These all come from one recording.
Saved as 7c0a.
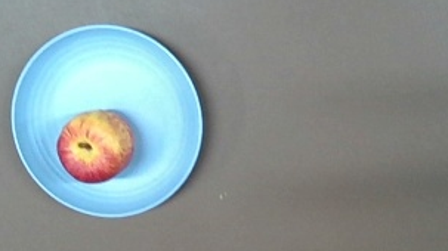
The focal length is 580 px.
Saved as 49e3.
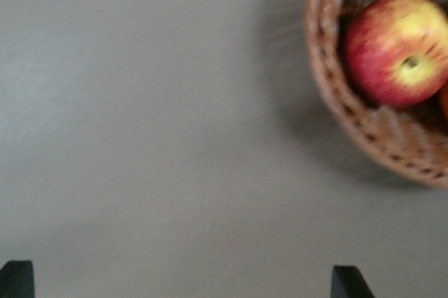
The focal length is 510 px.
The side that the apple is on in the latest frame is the right.
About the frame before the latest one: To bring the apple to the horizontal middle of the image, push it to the right.
